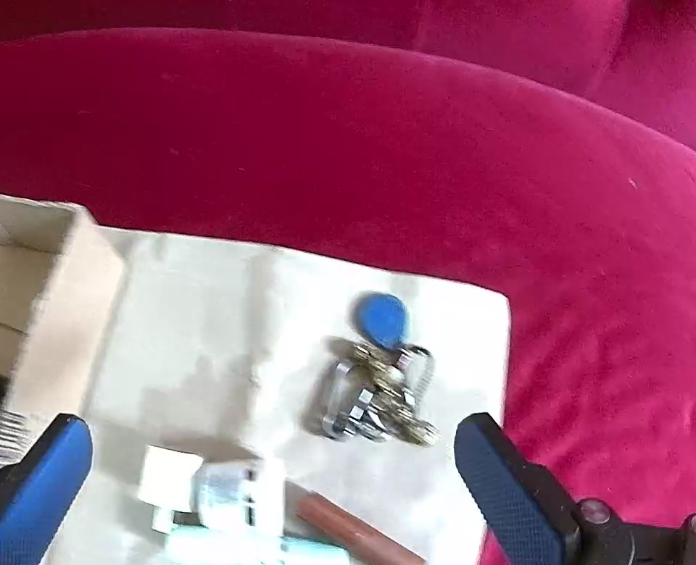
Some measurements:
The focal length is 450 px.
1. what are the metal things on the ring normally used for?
They're keys, used for opening locks.
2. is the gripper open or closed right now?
It's open, with the two fingers well apart.
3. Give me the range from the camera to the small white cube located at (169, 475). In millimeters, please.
188 millimeters
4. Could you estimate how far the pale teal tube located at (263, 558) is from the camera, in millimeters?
178 millimeters
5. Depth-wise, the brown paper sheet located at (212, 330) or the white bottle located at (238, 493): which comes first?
the white bottle
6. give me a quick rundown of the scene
A pale sheet lies on a deep pink velvety surface, with a bunch of keys on a ring with a blue fob, a reddish-brown cylinder, and some white and pale teal items on it. Part of an open cardboard box shows at the left edge, and two blue and black gripper fingers come in from the sides.
